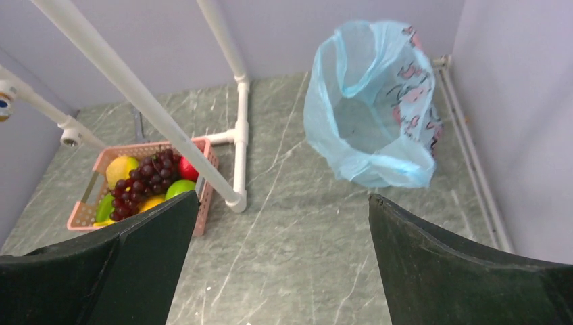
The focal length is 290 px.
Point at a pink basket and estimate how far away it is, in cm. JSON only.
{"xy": [82, 218], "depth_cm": 64.4}
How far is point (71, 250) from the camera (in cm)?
7.3
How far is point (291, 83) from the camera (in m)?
0.82
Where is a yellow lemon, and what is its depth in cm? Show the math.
Position in the image: (124, 162)
Endpoints: (107, 182), (132, 157)
Size in pixels = √((132 - 107)² + (182 - 157)²) = 35 px
Actual size ≈ 8.0 cm
Depth = focal length · actual size / size in pixels = 290 · 8.0 / 35 = 66.3 cm
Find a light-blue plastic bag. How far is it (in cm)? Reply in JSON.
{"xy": [373, 123], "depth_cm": 58.4}
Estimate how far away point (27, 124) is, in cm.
84.6
